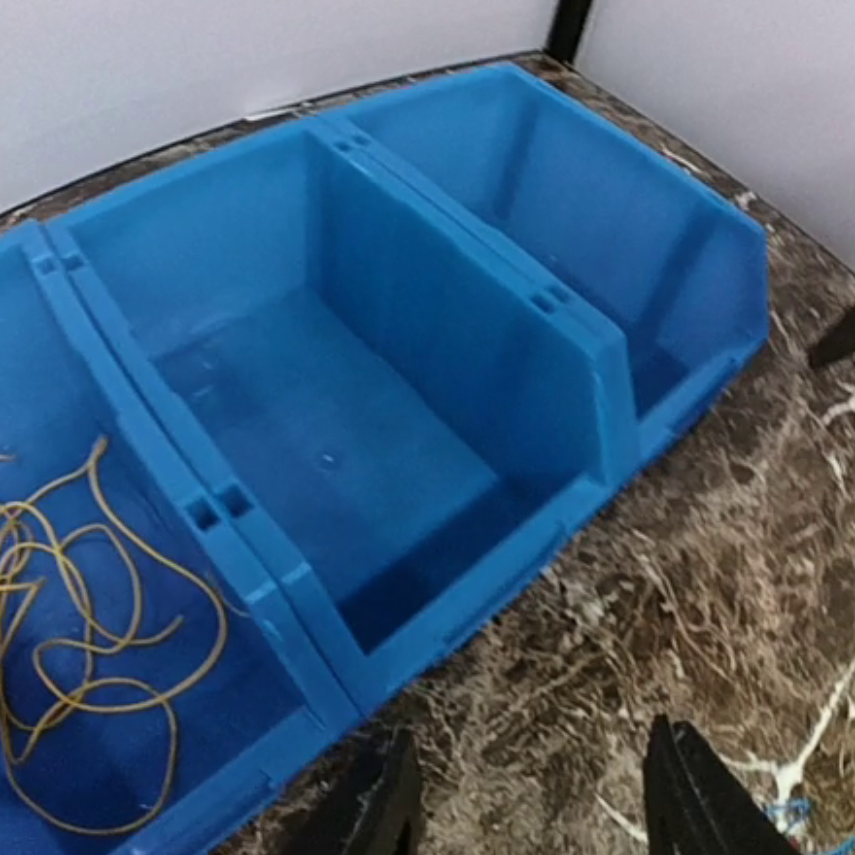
Input: Please estimate how far the blue three-compartment bin at (x=376, y=341) lies ahead of the gripper tips along its pointing axis. [centimetres]
Output: Roughly 28.2 centimeters
Input: For the blue three-compartment bin at (x=376, y=341), what's the left/right correction for the gripper, in centimetres?
Output: Left by 8.3 centimeters
